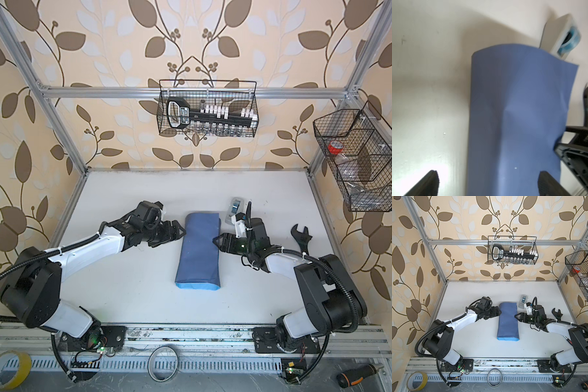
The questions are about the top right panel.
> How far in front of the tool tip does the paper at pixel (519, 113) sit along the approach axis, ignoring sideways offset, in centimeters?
5.6 cm.
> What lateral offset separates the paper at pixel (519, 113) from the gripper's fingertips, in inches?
Right 1.4 in.
